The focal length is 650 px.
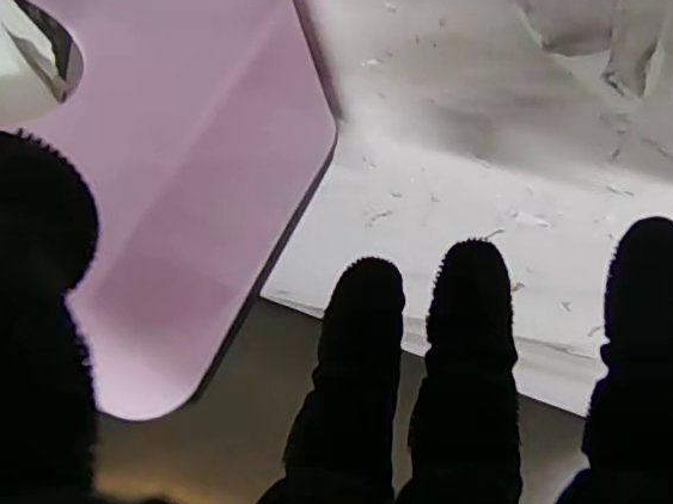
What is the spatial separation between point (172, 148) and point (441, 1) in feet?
0.235

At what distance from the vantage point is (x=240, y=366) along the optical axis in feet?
1.690

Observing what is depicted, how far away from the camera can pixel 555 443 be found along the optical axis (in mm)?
457

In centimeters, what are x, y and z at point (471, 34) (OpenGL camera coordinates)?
(3.4, 5.5, -15.8)

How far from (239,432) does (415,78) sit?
36.4 centimetres

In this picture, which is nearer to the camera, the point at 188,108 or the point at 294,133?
the point at 188,108

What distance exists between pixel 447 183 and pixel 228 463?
32.1cm

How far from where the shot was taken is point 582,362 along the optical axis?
13.60 inches

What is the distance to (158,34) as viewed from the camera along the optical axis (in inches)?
6.24

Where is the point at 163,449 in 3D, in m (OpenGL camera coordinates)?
(-0.119, -0.139, -0.490)

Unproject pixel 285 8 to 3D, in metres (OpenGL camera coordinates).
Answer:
(-0.012, 0.061, -0.165)

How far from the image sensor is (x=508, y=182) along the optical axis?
21.2cm

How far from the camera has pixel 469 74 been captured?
0.564 feet

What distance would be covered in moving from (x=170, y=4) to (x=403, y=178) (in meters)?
0.109

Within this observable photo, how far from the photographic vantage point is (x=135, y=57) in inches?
6.09

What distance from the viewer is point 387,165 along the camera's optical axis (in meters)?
0.240

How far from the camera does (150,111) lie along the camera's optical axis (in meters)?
0.146

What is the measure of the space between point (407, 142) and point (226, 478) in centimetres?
33.3

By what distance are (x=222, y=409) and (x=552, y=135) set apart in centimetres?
38.0
